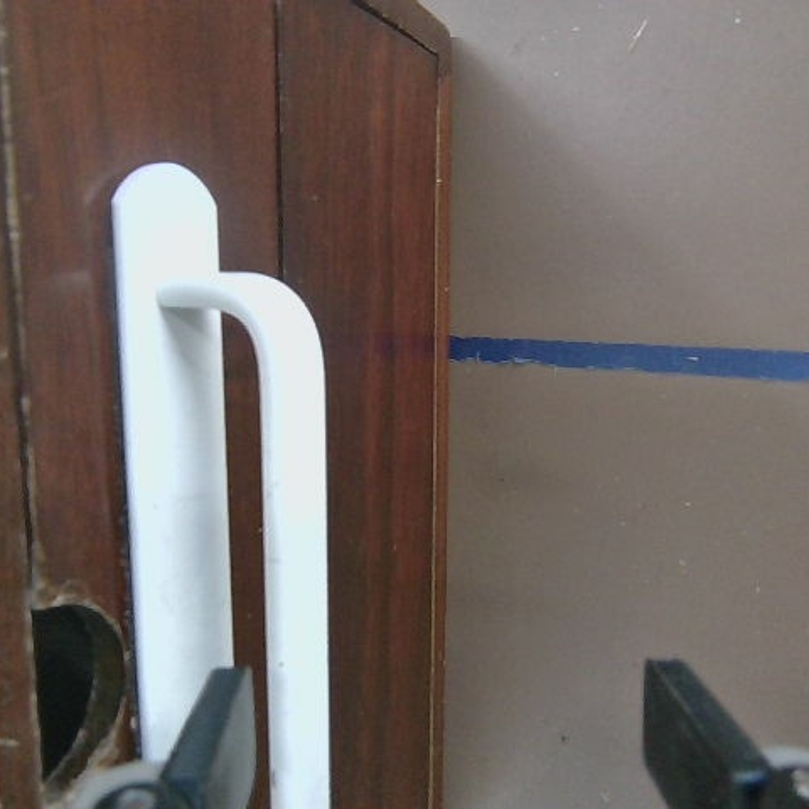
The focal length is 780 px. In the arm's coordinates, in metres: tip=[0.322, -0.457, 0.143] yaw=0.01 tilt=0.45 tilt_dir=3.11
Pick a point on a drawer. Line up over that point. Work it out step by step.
Drawer: pixel (358, 339)
Spot straight below the gripper: (590, 527)
Gap right in the picture ≈ -0.055 m
Gap up in the picture ≈ 0.073 m
Picture right, in the arm's axes = (cos(yaw), sin(yaw)) = (cos(0.01), sin(0.01)) = (1.000, 0.010)
Picture up, in the arm's axes = (-sin(yaw), cos(yaw)) = (-0.010, 1.000)
Move = gap right · picture right + gap up · picture up = -0.055 · (1.000, 0.010) + 0.073 · (-0.010, 1.000) = (-0.056, 0.072) m
Target = tip + move = (0.322, -0.457) + (-0.056, 0.072) = (0.266, -0.385) m
Distance to move = √((-0.056)² + 0.072²) = 0.091 m
Lined up already (within 0.02 m)? 0.091 ≥ 0.02, so no
